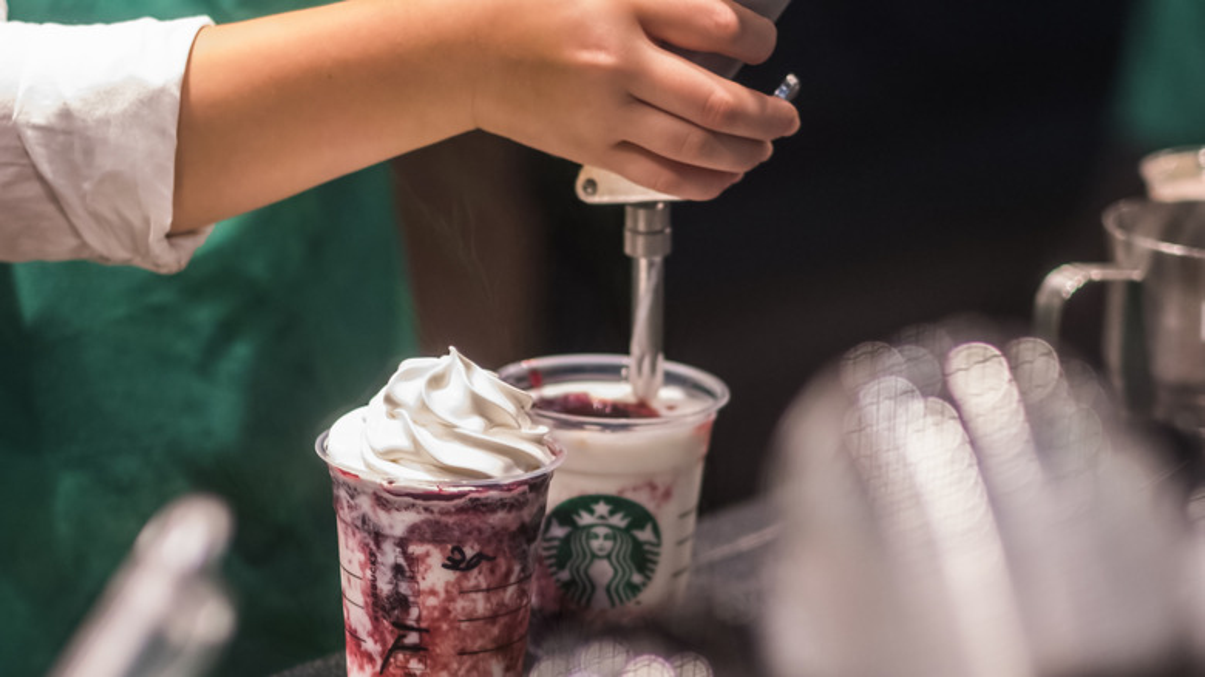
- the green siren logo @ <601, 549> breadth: 5.1 centimetres
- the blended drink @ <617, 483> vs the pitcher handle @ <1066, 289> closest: the blended drink
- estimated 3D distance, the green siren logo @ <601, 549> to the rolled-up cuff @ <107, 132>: 27.2 centimetres
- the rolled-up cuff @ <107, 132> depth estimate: 67.2 centimetres
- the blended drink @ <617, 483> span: 11.5 centimetres
